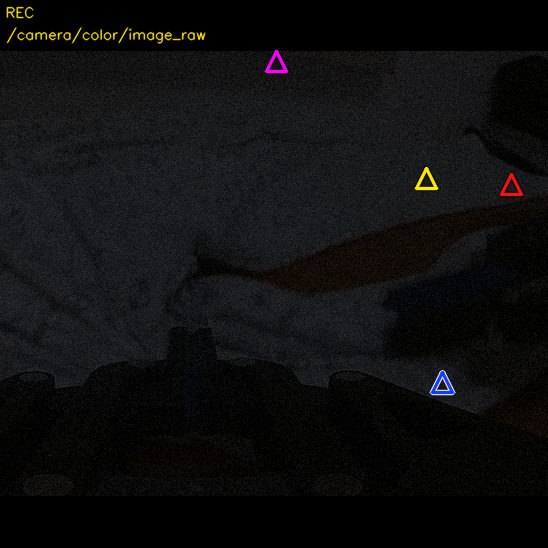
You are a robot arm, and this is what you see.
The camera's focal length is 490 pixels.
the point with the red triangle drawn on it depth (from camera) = 55.5 centimetres
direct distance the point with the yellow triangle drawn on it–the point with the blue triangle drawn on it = 32.2 centimetres
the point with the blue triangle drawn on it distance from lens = 19.3 centimetres
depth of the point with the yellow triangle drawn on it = 47.3 centimetres
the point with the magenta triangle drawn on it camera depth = 48.2 centimetres
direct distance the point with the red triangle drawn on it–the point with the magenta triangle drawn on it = 31.8 centimetres
